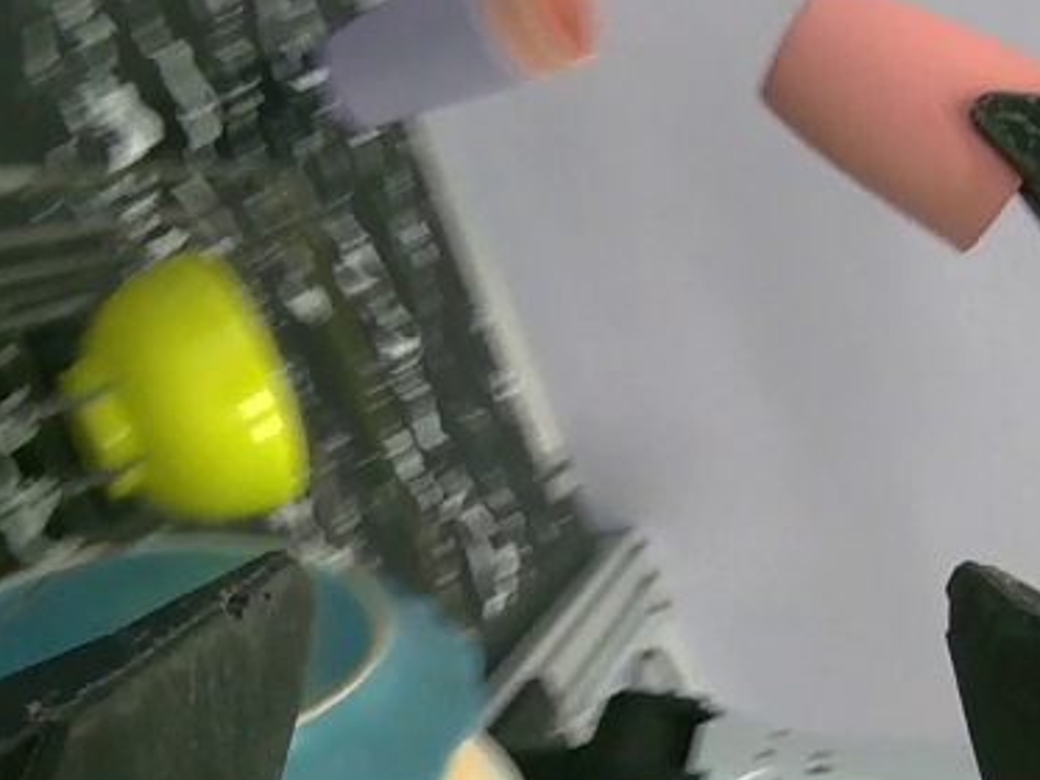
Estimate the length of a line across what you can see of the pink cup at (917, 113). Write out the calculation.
True span ~ 9.2 cm
Opposite edges: (779, 44), (996, 153)
Span in the image = sqrt((996 - 779)**2 + (153 - 44)**2) = 243 px
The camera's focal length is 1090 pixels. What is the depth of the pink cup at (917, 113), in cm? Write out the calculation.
Distance from the camera = focal length * true span / span in the image = 1090 * 9.2 / 243 = 41.3 cm
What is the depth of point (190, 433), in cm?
39.9
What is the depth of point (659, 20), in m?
0.777
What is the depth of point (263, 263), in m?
0.600
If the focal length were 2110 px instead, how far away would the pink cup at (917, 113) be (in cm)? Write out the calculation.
Distance from the camera = focal length * true span / span in the image = 2110 * 9.2 / 243 = 79.9 cm
